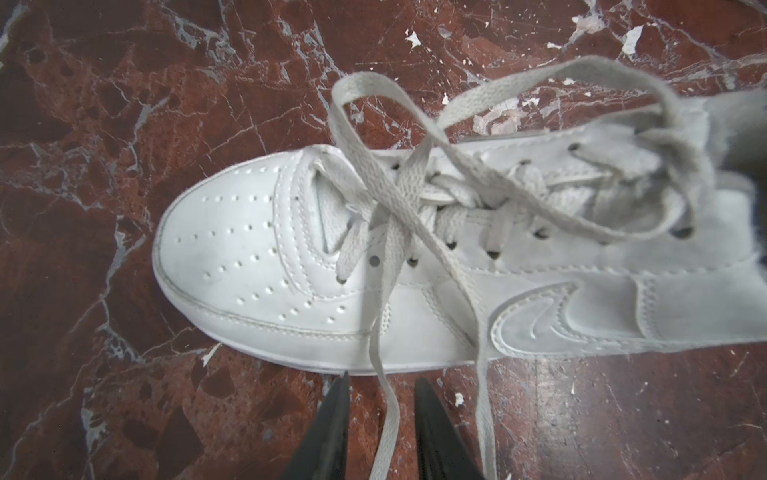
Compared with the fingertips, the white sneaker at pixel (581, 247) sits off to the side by 2.1in to the right.
